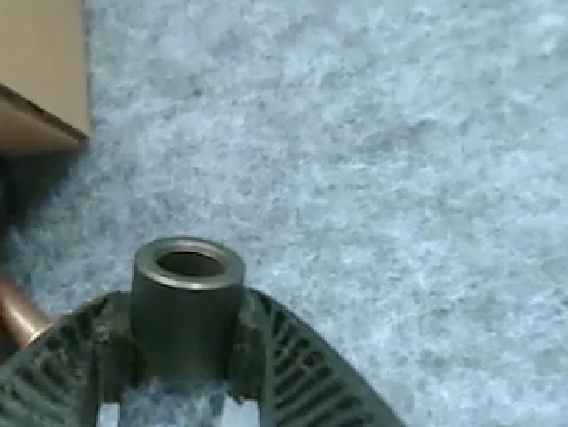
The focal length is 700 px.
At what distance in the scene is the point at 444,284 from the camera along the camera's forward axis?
0.159 metres

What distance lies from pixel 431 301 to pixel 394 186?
27mm

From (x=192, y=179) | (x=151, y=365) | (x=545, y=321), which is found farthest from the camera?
(x=192, y=179)

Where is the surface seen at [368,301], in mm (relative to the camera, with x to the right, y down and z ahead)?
(19, 20, 162)

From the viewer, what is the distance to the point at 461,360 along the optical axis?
0.511ft

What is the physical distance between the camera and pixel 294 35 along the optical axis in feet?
0.575

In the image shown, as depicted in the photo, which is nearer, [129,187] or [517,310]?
[517,310]

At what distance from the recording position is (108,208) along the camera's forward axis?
0.589 ft

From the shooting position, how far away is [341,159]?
0.551 ft

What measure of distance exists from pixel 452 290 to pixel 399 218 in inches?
0.76

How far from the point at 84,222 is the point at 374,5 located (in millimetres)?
92

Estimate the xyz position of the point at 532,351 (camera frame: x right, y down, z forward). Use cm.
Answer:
(5.1, 2.8, 15.3)

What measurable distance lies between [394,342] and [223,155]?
60 millimetres

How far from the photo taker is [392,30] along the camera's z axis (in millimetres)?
170

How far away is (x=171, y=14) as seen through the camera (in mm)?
184

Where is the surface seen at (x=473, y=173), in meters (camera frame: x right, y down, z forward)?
(0.042, -0.009, 0.161)

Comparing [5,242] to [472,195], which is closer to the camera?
[472,195]

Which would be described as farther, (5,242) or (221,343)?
(5,242)

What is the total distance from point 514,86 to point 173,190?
84mm

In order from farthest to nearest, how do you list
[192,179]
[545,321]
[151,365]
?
[192,179], [545,321], [151,365]

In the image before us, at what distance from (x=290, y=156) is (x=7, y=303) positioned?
0.259 feet

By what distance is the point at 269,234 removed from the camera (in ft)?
0.554

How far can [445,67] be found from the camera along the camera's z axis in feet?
0.544
